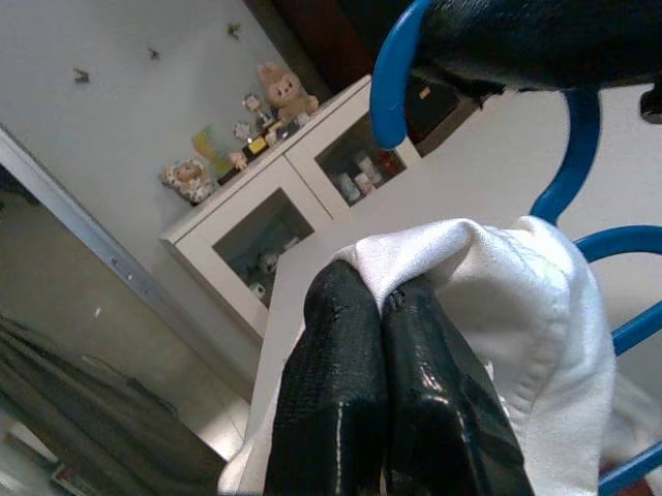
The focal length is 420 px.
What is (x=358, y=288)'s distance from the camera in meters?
0.077

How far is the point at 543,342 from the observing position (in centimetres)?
10.3

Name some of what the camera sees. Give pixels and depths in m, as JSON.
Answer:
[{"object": "hook", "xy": [388, 72], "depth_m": 0.104}]

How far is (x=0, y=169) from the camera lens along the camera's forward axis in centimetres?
124.7

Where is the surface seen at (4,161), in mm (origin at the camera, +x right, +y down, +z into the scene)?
(-959, -252, 1220)

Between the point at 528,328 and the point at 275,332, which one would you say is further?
the point at 275,332

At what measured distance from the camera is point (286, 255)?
3.115 feet

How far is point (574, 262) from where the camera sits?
0.107m

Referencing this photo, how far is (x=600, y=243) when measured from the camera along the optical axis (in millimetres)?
133

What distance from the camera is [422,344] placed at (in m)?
0.065

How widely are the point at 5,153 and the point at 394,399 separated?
1.528m

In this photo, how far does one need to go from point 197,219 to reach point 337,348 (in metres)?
1.029

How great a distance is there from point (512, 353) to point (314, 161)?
42.78 inches

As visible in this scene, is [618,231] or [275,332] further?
[275,332]

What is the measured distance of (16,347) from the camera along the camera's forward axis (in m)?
1.077

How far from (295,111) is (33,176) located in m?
0.833

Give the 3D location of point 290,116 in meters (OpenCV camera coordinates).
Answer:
(-0.148, -0.458, 1.457)

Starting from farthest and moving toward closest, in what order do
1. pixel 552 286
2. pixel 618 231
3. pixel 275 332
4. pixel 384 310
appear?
1. pixel 275 332
2. pixel 618 231
3. pixel 552 286
4. pixel 384 310
